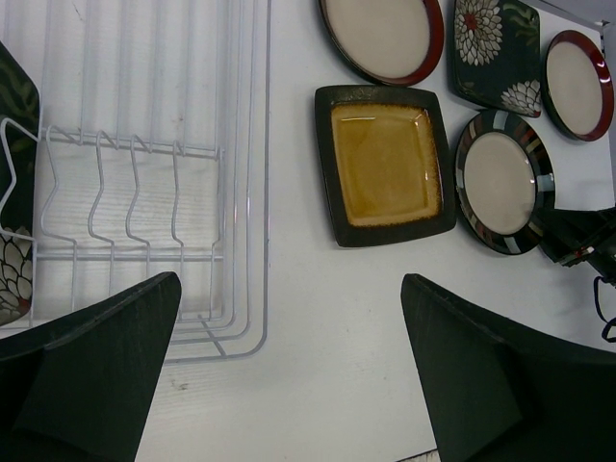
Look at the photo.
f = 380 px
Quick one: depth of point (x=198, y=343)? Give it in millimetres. 386 millimetres.
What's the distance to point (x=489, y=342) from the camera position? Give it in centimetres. 8.0 centimetres.
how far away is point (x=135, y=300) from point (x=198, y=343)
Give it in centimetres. 29.5 centimetres.
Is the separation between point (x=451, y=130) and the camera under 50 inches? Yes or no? Yes.
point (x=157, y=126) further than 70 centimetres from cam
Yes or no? No.
